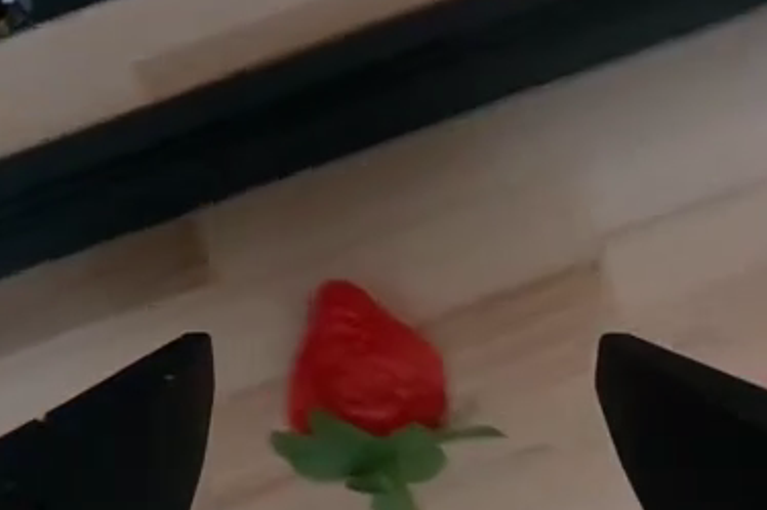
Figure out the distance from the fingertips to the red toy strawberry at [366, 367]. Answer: ~0.4 inches
